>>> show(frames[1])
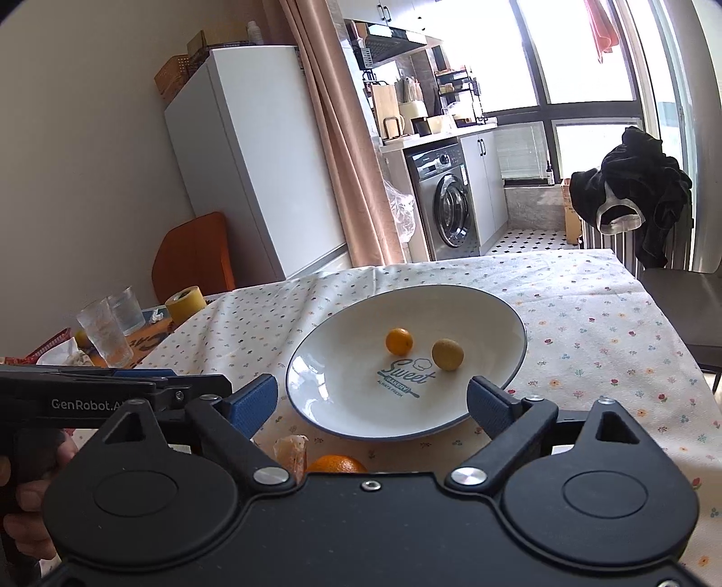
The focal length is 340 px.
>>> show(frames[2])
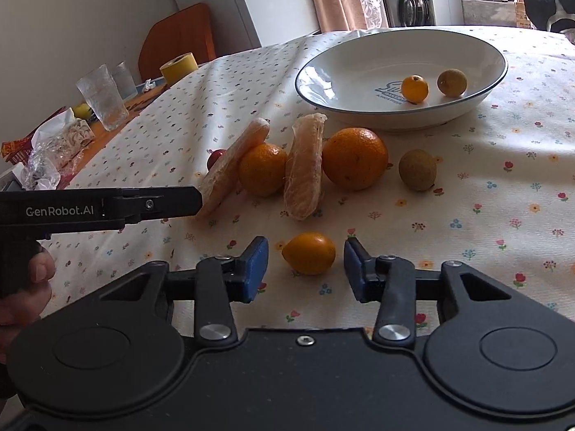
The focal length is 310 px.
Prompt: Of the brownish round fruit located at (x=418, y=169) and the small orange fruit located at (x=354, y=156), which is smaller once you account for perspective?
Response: the brownish round fruit

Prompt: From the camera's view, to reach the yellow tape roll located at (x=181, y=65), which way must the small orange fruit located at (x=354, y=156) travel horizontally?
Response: left

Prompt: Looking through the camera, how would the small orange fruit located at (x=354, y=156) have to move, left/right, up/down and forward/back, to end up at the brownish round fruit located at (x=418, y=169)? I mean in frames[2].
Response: right 4.0cm, down 0.8cm and back 0.5cm

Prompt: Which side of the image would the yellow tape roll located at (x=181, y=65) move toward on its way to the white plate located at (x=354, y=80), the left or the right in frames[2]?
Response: right

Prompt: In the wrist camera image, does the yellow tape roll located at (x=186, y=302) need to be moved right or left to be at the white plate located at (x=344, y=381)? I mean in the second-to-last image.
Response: right

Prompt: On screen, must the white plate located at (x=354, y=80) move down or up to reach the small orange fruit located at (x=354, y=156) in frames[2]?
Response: down

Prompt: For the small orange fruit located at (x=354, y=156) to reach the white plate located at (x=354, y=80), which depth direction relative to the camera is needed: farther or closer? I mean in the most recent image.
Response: farther

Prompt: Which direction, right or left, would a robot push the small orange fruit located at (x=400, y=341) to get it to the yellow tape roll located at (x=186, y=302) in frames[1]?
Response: left

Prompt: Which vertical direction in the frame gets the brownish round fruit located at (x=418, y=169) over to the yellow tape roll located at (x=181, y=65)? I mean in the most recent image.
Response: up

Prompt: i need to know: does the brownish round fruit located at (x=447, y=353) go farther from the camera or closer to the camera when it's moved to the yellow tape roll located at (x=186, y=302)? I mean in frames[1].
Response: farther

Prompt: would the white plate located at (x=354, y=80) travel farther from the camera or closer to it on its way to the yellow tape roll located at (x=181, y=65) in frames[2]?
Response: farther

